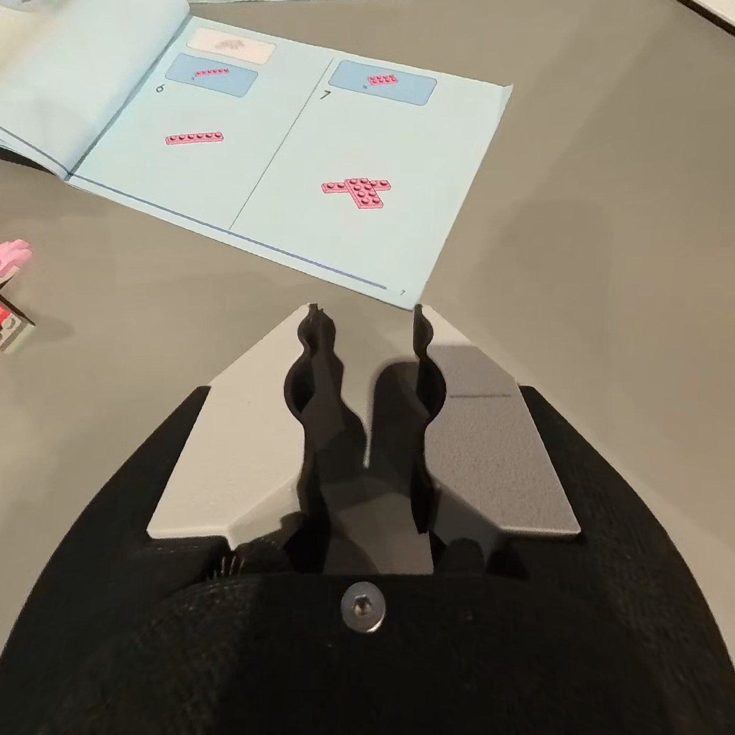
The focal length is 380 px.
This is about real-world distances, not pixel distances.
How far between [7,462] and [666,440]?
254 mm

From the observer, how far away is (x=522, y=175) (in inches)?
6.46

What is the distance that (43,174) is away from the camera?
0.20m

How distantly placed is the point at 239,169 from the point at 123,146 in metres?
0.07

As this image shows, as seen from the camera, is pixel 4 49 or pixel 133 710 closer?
pixel 133 710

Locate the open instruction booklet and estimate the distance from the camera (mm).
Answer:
[286, 163], 181 mm

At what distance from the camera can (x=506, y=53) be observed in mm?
182

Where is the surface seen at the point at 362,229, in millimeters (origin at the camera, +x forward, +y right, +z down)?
(167, -2, -63)

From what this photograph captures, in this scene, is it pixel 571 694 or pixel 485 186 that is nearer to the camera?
pixel 571 694

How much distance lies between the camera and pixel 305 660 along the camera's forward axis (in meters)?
0.05

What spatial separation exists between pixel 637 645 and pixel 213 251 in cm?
18.6

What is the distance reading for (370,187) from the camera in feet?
0.56

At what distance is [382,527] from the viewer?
0.14 m

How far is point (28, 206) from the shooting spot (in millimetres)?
196

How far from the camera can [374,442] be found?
0.14 metres

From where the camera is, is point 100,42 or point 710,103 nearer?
point 710,103

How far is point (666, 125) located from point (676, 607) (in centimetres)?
19.7

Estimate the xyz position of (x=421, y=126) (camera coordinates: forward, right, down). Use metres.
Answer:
(0.177, 0.026, -0.118)
